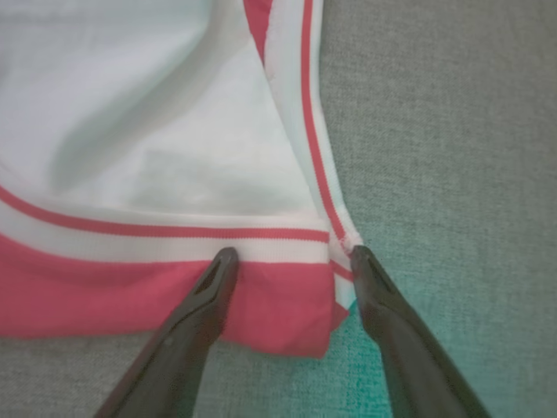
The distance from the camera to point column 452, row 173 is 0.112 m.
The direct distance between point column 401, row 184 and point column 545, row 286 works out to 0.071 m.
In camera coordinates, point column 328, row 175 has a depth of 0.108 m.
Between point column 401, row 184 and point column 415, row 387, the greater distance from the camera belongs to point column 401, row 184.
